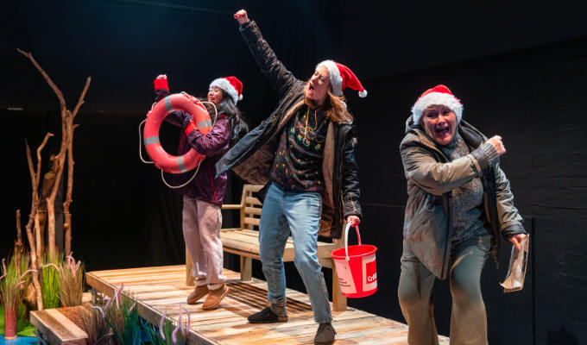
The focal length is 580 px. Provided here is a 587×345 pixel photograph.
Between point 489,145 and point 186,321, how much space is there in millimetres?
2000

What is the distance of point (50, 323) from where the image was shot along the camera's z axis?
4020 millimetres

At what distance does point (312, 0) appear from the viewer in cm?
547

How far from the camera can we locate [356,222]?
2.86m

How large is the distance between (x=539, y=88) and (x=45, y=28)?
423cm

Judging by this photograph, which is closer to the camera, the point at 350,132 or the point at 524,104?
the point at 350,132

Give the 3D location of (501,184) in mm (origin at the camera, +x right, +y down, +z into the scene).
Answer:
(851, 48, 2365)

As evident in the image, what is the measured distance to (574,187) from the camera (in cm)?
340

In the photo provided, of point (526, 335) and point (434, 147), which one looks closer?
point (434, 147)

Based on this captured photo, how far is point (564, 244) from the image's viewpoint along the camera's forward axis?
3.47 m

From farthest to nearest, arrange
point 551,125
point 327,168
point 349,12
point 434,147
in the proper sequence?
point 349,12 > point 551,125 > point 327,168 > point 434,147

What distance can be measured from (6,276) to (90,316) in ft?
4.24

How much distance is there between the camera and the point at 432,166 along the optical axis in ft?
7.39

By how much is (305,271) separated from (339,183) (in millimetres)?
477

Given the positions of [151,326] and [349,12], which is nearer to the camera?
[151,326]

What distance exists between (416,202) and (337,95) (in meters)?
0.84

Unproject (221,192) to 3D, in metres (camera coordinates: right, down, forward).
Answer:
(-0.47, 0.13, 3.76)

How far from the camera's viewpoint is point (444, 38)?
413cm

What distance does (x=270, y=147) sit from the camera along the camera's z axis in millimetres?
3152

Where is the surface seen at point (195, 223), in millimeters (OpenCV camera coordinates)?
(-649, 340, 3820)

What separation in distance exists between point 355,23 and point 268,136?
7.57ft

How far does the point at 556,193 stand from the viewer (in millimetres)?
3508

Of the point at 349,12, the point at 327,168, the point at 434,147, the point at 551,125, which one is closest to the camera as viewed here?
the point at 434,147
